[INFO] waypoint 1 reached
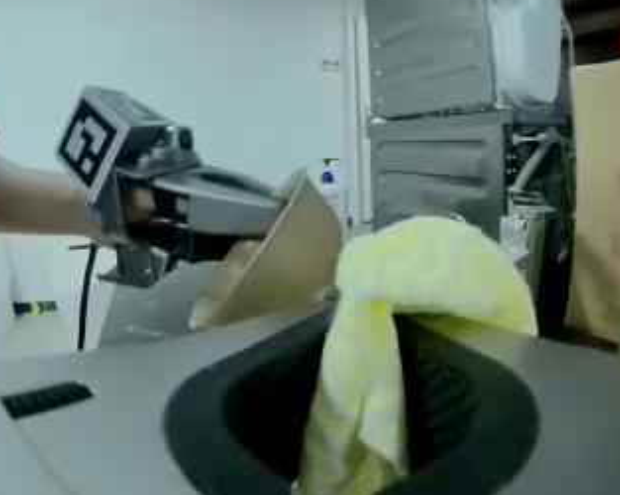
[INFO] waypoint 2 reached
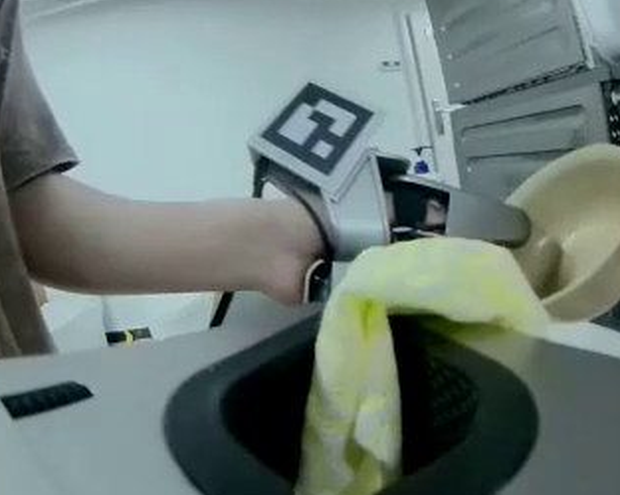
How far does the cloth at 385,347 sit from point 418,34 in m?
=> They're about 2.8 m apart.
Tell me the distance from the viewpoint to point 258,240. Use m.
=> Point 258,240 sits about 0.2 m away.
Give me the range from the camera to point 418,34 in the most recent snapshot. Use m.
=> Depth: 2.0 m.
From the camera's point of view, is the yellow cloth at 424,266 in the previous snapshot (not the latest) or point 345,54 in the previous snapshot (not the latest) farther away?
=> Point 345,54 in the previous snapshot (not the latest) is further away.
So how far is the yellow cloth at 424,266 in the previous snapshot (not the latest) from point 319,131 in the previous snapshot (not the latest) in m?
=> Best guess: 2.5 m.
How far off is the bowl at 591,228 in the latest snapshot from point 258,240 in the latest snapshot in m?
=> The distance is about 0.2 m.
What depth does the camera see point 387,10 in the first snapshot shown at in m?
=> Depth: 0.7 m.
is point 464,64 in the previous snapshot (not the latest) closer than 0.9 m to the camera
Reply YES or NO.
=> YES
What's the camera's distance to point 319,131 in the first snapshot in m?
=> The camera is 2.3 m from point 319,131 in the first snapshot.
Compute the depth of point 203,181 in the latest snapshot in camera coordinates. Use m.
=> Point 203,181 in the latest snapshot sits about 2.1 m away.
